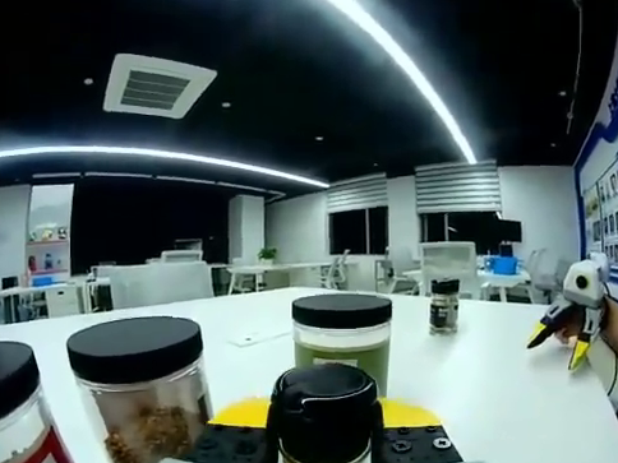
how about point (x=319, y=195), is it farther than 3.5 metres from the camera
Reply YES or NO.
YES
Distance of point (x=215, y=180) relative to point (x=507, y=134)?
around 5.31 metres
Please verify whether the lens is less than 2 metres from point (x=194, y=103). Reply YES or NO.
NO
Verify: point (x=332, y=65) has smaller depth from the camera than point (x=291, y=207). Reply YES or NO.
YES
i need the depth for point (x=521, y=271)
around 2.08 metres
